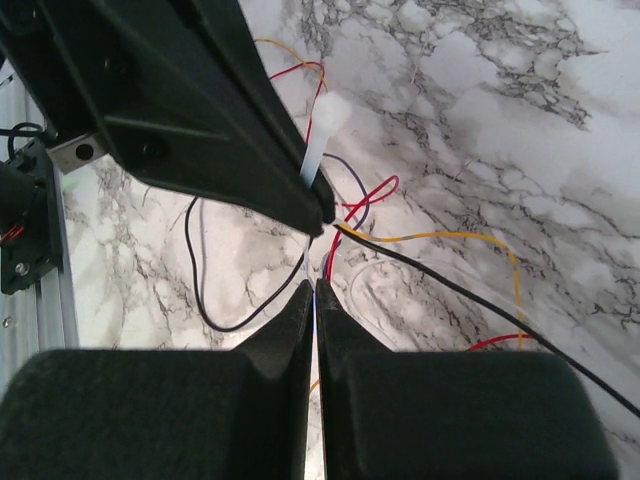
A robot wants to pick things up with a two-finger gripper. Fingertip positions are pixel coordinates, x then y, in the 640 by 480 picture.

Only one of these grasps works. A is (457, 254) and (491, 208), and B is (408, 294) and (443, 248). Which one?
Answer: B

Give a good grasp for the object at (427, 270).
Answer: [[408, 314], [467, 243]]

